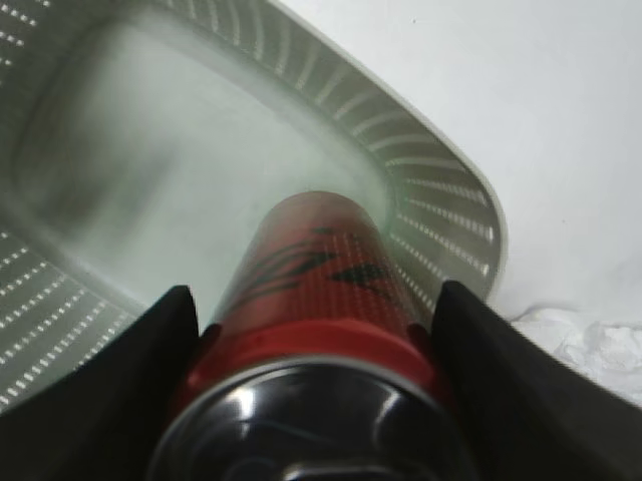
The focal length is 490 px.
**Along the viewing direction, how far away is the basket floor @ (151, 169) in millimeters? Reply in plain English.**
It's roughly 275 millimeters from the lens.

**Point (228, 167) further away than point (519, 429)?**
Yes

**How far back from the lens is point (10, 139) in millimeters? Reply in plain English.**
About 258 millimeters.

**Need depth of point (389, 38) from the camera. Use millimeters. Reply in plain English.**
About 274 millimeters.

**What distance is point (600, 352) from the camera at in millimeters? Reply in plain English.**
Point (600, 352) sits about 290 millimeters away.

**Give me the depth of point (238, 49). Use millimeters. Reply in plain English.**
Close to 264 millimeters.

